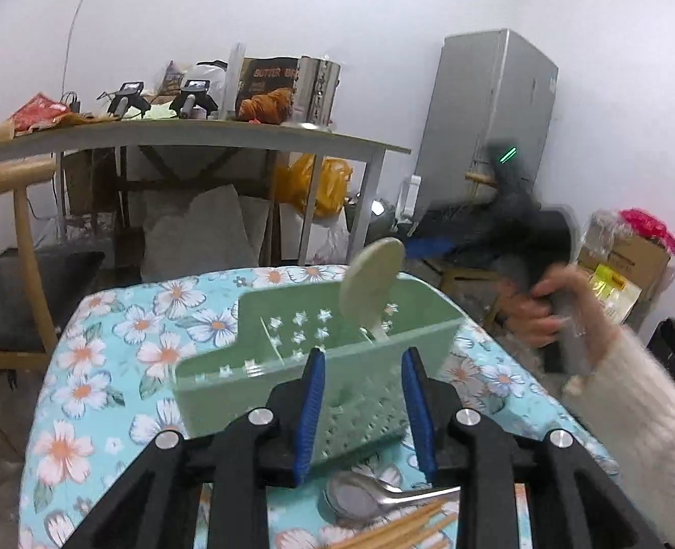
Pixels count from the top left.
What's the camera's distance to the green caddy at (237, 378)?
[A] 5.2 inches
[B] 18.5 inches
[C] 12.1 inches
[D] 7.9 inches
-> A
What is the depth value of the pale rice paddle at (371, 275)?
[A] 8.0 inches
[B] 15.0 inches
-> A
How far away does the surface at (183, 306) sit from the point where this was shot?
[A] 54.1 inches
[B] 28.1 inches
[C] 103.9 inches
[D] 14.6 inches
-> D
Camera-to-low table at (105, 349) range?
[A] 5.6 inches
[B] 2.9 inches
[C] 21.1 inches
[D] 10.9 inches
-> D
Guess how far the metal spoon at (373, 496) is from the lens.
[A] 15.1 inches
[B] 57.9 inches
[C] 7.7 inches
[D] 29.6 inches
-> C
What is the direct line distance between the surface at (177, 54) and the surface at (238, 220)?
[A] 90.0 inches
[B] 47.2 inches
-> B
